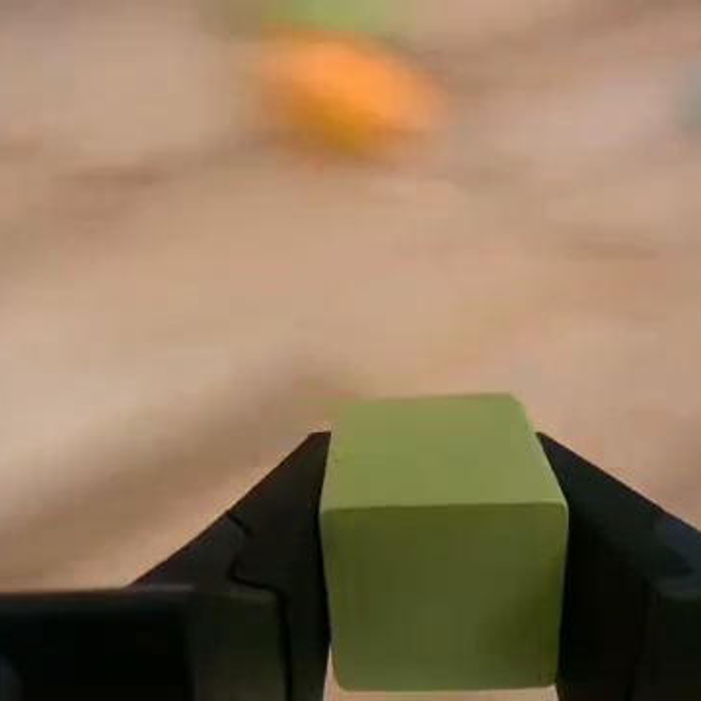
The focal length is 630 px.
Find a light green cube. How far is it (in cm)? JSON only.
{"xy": [442, 540], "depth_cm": 7.7}
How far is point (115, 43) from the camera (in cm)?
25.2
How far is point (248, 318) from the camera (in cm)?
25.2
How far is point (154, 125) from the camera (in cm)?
25.2
